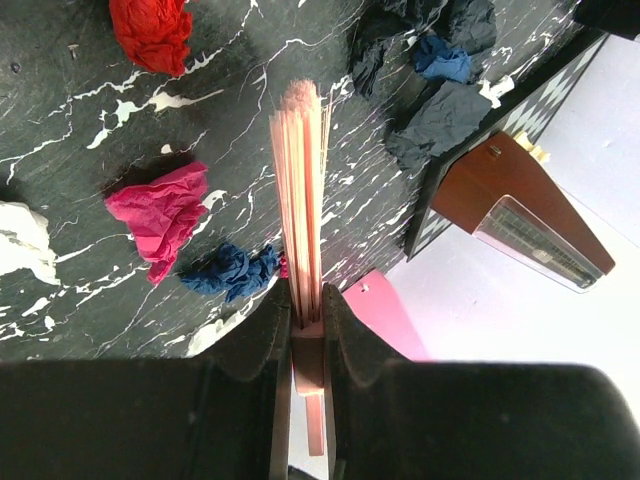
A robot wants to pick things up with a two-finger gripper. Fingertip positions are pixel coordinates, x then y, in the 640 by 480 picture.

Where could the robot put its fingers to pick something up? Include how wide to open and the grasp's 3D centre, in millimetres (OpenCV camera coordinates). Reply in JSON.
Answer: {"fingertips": [[110, 257], [224, 143]], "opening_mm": 86, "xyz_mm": [-77, -22, 205]}

